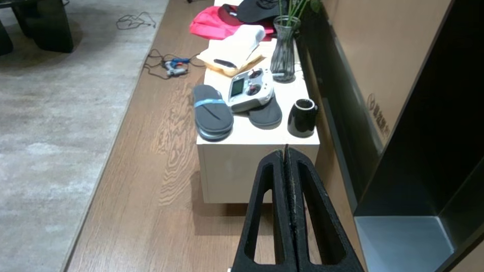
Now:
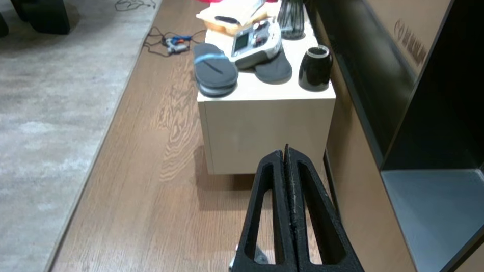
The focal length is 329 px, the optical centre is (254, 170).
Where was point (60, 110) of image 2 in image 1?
[64, 132]
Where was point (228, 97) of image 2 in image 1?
[224, 141]
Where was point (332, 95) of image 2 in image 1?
[316, 141]
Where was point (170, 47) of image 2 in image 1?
[169, 70]
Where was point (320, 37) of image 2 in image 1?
[309, 77]
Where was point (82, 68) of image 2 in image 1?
[85, 89]
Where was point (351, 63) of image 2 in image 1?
[335, 109]
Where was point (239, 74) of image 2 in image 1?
[235, 118]
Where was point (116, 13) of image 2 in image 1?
[117, 32]
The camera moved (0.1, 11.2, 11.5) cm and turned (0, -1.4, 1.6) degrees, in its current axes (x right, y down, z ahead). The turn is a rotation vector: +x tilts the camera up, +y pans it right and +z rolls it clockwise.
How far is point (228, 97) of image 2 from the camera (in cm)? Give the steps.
In image 1: (224, 141)
Lens distortion: small
Corrected for the turn = (224, 141) rotated by (0, 1.4, -1.6) degrees = (231, 142)
Disparity in y = 142 - 97 = 45 px
Pixels from centre = 142 - 170 = -28 px
Depth = (focal length * move down - pixels from centre * move ahead) / disparity = (329 * 11.2 - (-28) * 11.5) / 45 = (3684.8 - (-322)) / 45 = 4006.8 / 45 = 89.0 cm
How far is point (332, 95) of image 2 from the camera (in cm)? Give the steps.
In image 1: (316, 141)
Lens distortion: small
Corrected for the turn = (316, 141) rotated by (0, 1.4, -1.6) degrees = (324, 139)
Disparity in y = 139 - 95 = 44 px
Pixels from centre = 139 - 170 = -31 px
Depth = (focal length * move down - pixels from centre * move ahead) / disparity = (329 * 11.2 - (-31) * 11.5) / 44 = (3684.8 - (-356.5)) / 44 = 4041.3 / 44 = 91.8 cm
